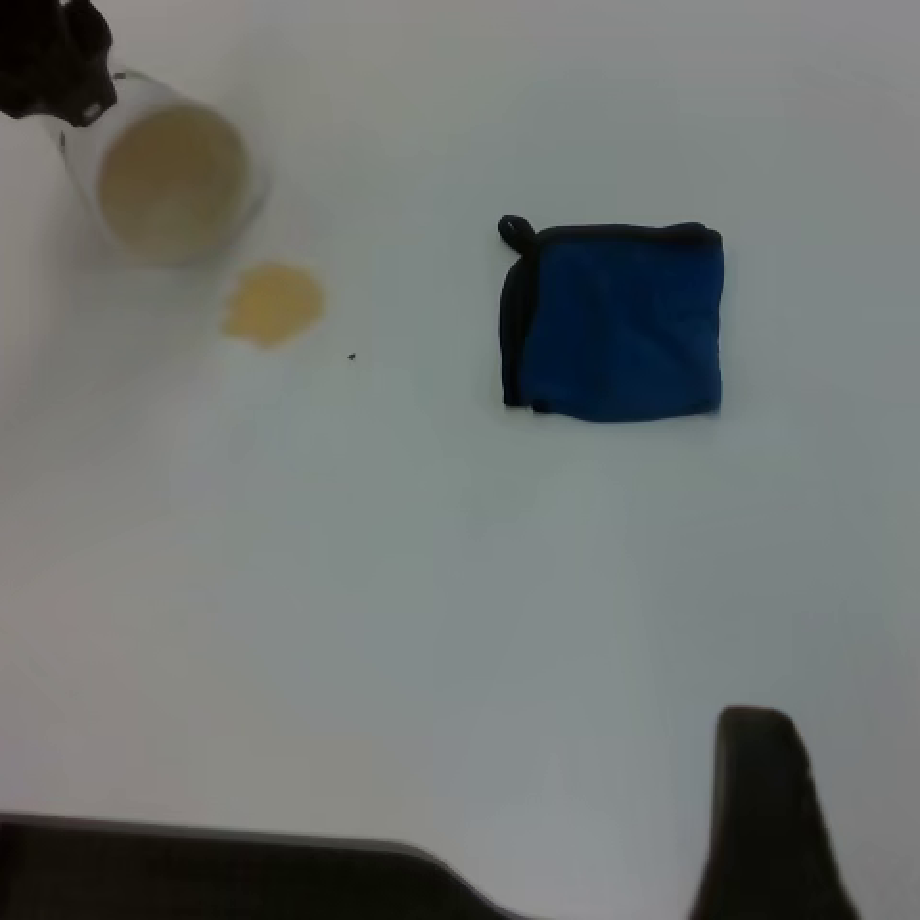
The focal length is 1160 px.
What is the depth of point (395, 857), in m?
0.462
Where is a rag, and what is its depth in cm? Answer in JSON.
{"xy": [618, 319], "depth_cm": 57.8}
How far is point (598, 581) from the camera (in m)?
0.518
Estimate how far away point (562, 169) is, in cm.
64.8
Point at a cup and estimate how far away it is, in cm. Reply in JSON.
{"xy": [163, 183], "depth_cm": 61.7}
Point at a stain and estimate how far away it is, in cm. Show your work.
Pixel: (273, 305)
Opposite edges: (231, 295), (321, 315)
Apparent size = sqrt((321 - 231)^2 + (315 - 295)^2) = 92 px
Physical size ≈ 5.0 cm
Distance = focal length * physical size / apparent size = 1160 * 5.0 / 92 = 63.0 cm
